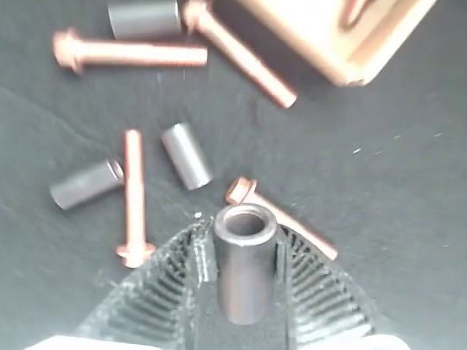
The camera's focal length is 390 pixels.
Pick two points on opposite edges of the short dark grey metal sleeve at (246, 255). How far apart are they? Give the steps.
Physical size ~ 4.2 cm
Opposite edges: (246, 204), (246, 324)
Size in pixels = 324 - 204 = 120 px
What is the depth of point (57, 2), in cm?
20.3
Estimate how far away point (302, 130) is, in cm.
22.8
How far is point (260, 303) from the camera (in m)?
0.132
